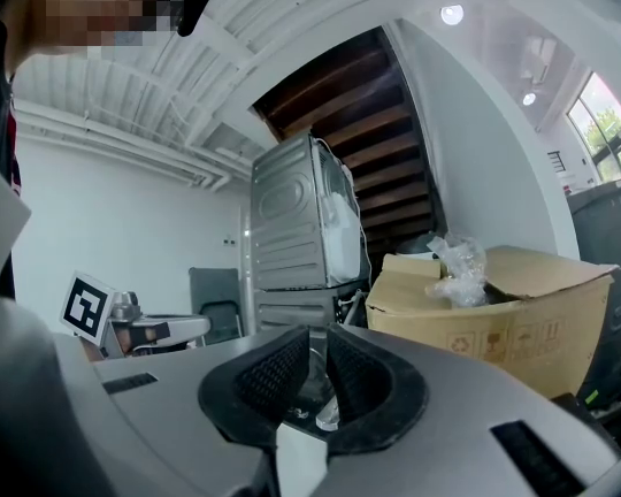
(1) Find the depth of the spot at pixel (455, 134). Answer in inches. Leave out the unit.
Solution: 30.4
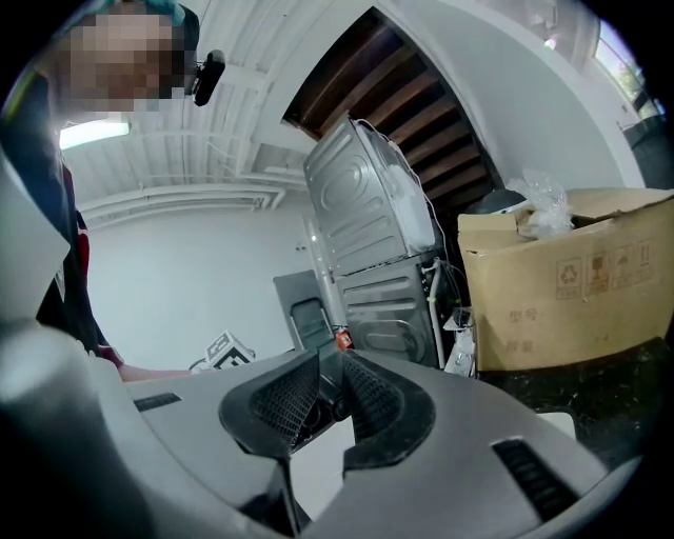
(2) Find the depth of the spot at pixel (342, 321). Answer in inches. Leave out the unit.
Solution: 99.0
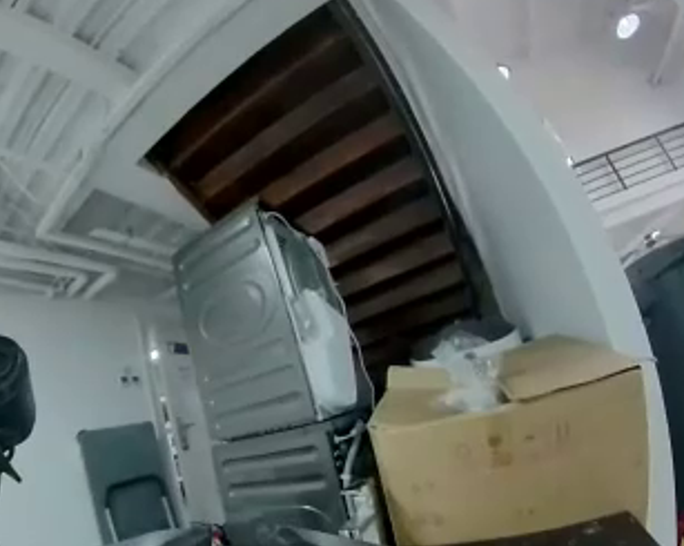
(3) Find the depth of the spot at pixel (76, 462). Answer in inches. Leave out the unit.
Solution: 59.5
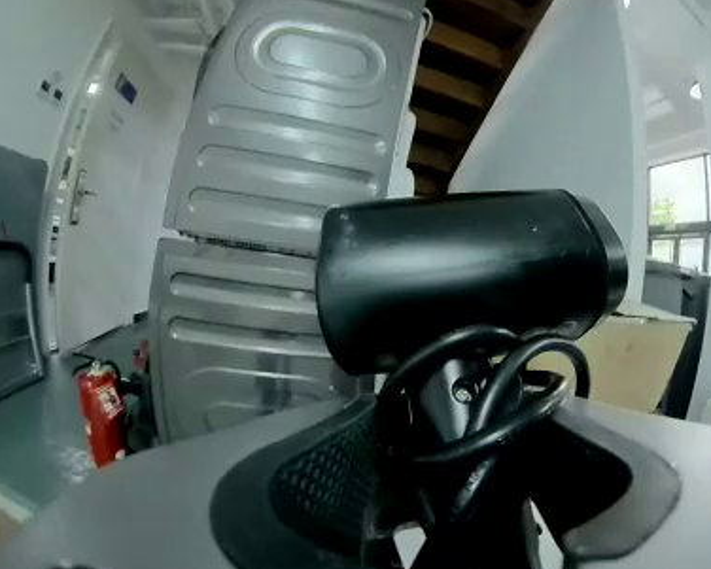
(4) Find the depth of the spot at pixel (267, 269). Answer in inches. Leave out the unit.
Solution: 23.9
